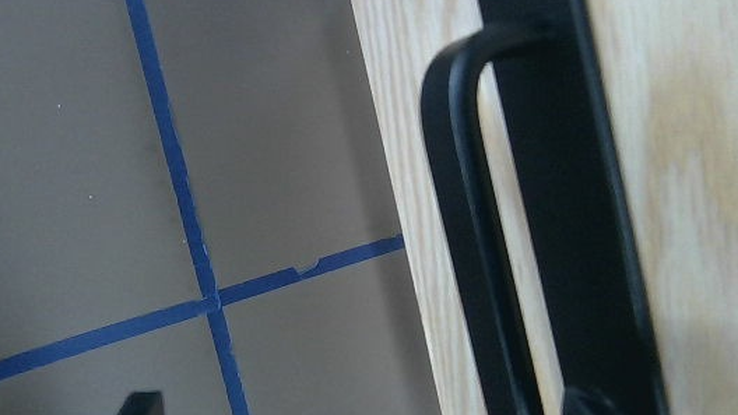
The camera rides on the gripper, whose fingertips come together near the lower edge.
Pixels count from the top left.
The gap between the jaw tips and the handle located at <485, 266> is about 5 cm.
